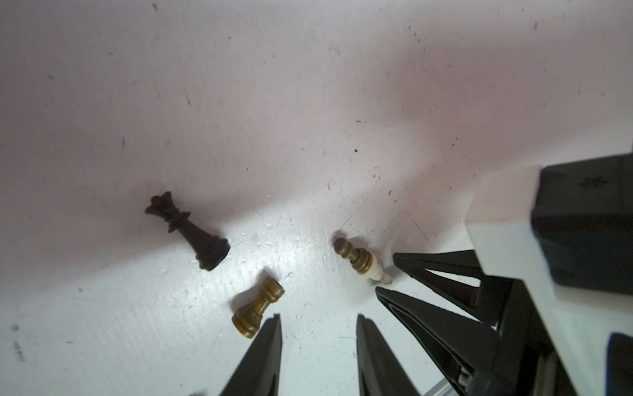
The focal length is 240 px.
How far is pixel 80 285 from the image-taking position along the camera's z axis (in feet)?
0.37

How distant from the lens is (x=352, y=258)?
0.586ft

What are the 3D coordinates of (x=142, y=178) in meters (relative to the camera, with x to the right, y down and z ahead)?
(-0.083, -0.009, 0.116)

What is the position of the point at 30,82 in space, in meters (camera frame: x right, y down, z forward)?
(-0.112, -0.042, 0.095)

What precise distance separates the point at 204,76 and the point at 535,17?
0.30 metres

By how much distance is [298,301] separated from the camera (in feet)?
0.55

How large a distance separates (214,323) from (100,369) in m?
0.05

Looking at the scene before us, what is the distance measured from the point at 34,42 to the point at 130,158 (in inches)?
1.94

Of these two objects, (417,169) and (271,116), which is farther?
(417,169)

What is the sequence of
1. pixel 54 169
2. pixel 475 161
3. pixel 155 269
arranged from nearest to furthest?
pixel 54 169 < pixel 155 269 < pixel 475 161

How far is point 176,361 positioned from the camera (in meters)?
0.14

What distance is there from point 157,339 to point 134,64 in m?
0.13

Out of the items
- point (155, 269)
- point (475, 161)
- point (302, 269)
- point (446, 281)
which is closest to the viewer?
point (155, 269)

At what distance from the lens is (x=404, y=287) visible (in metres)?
0.21

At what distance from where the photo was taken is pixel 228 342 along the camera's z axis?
0.15m

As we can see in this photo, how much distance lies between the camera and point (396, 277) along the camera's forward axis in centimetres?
20.7

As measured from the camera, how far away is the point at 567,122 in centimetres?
28.7

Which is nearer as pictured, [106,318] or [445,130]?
[106,318]

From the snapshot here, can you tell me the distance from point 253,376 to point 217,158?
0.10 meters

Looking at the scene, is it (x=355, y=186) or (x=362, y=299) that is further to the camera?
(x=362, y=299)

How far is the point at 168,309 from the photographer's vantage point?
13.1 centimetres

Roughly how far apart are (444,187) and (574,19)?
0.24m

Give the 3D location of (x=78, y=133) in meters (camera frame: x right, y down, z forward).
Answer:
(-0.101, -0.026, 0.103)
